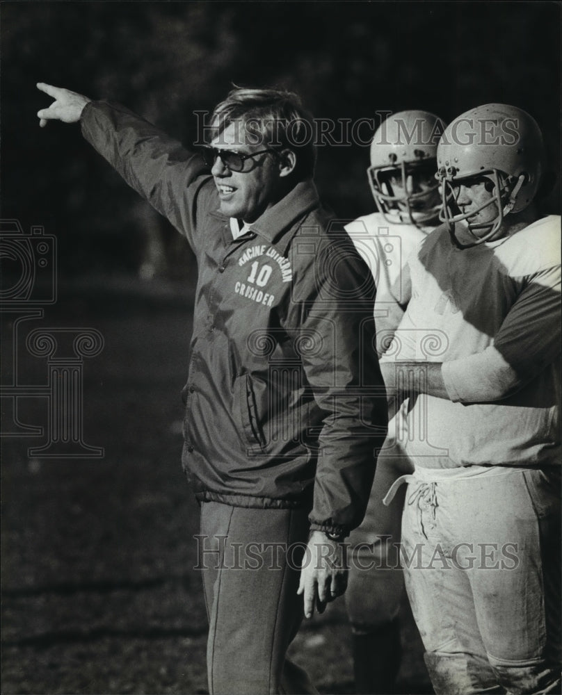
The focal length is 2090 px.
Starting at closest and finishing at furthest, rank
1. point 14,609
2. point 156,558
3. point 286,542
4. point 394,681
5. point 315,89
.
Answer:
point 286,542 < point 394,681 < point 14,609 < point 156,558 < point 315,89

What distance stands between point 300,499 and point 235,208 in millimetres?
1001

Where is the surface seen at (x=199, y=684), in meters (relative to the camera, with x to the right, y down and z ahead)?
(-0.39, 1.61, 9.95)

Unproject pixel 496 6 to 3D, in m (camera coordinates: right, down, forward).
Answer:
(1.10, -1.73, 10.62)

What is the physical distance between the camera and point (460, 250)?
23.4ft

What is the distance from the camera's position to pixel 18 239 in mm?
8531

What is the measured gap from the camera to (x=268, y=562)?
6793 millimetres

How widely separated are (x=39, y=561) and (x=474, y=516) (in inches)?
282

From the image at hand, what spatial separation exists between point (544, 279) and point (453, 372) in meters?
0.47

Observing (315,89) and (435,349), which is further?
(315,89)

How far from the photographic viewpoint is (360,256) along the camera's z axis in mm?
7148

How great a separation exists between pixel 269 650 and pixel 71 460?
1324 centimetres

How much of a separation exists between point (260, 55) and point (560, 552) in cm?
1029

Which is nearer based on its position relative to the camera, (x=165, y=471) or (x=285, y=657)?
(x=285, y=657)

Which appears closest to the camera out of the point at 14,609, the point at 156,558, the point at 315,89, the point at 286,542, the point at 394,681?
the point at 286,542

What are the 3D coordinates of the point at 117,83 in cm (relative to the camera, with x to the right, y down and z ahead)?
(-116, -187, 1482)

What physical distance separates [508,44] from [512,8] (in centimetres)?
132

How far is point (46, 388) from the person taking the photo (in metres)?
8.83

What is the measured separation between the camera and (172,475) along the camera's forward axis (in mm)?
18750

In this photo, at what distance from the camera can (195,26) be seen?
18469 mm

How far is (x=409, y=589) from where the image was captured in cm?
745

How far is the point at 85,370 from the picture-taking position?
98.7 feet

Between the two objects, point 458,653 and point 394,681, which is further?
point 394,681
